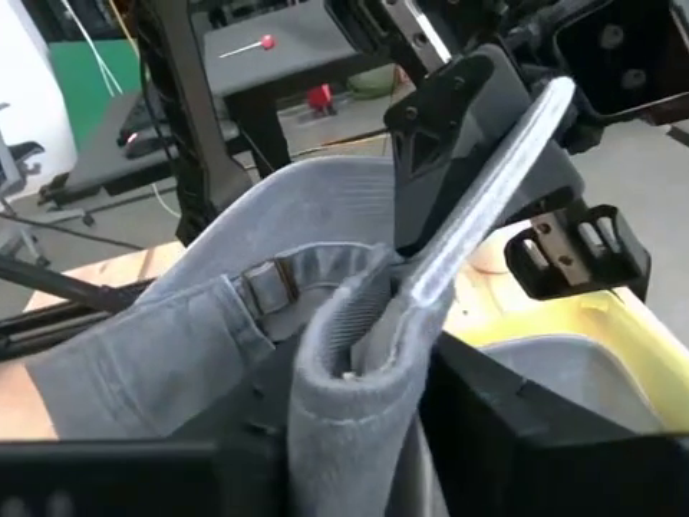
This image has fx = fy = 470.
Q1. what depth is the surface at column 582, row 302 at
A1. 0.400 meters

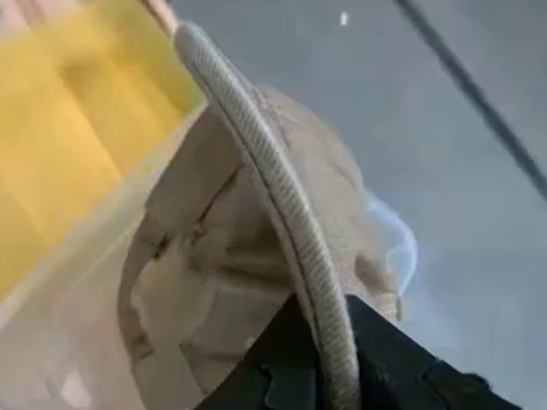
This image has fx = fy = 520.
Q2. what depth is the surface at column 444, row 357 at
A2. 1.427 meters

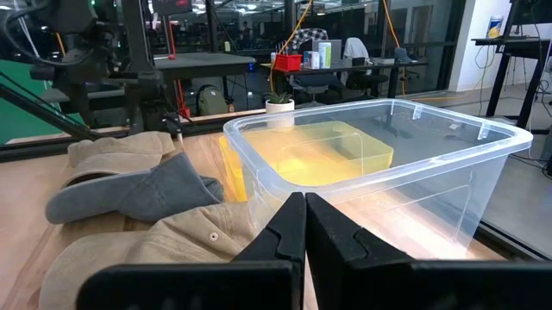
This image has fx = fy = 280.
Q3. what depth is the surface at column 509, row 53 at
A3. 2.653 meters

